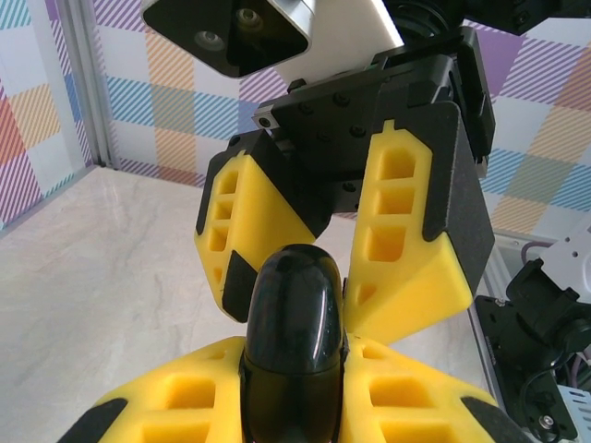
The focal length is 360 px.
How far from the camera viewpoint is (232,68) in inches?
5.11

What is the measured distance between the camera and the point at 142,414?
0.056 meters

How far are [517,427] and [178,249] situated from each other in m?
0.556

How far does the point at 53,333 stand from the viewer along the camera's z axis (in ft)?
1.399

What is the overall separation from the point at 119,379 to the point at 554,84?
0.743 m

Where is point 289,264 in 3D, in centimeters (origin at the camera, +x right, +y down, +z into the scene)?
(0.0, 0.8, 7.4)

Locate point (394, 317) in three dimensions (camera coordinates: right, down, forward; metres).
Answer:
(0.028, 0.026, 0.098)

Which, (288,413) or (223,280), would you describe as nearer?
(288,413)

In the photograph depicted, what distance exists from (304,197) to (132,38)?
645 millimetres

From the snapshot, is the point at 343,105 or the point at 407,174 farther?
the point at 343,105

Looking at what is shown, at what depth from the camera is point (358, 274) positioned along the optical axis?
100 millimetres

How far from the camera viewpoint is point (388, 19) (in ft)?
0.414

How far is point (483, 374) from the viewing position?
45.6cm

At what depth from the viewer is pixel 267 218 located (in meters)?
0.149

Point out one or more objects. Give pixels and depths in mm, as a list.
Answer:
- black disc (294,323): 68 mm

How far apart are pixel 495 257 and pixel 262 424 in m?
0.698

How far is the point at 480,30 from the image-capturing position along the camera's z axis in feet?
1.788

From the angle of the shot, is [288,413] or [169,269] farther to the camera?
[169,269]
